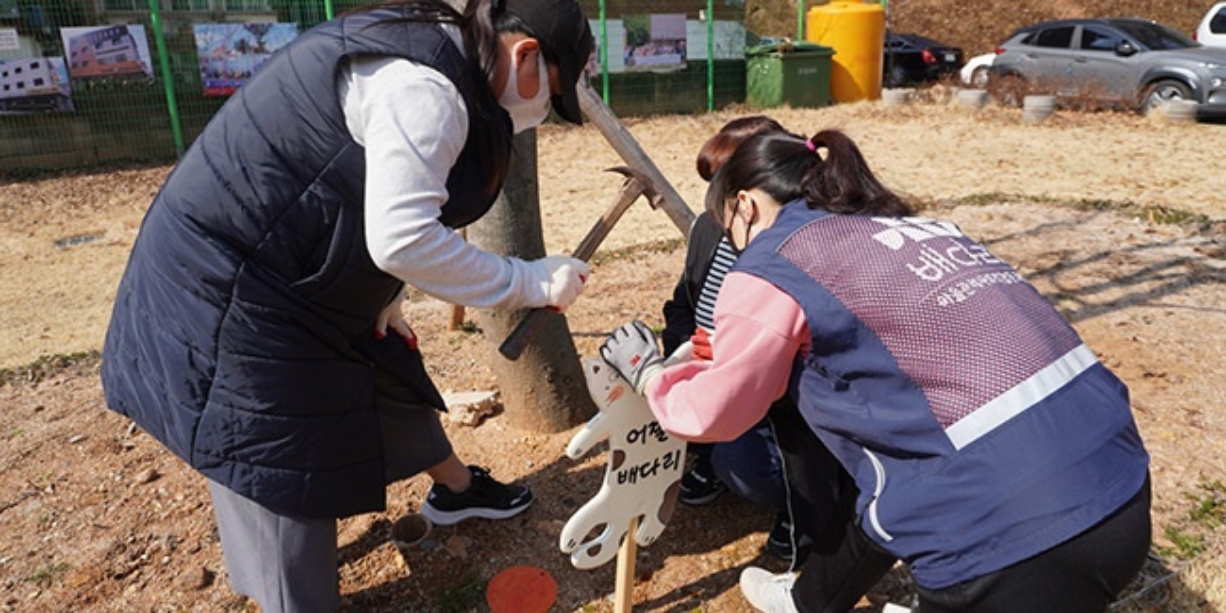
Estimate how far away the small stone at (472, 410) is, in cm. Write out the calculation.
Endpoints: (447, 407), (501, 406)
Physical span ≈ 19.7 cm
Span in the image = √((501 − 447)² + (407 − 406)²) = 54 px
Focal length ≈ 850 px
Depth = focal length × physical span / span in the image = 850 × 19.7 / 54 = 310.1 cm
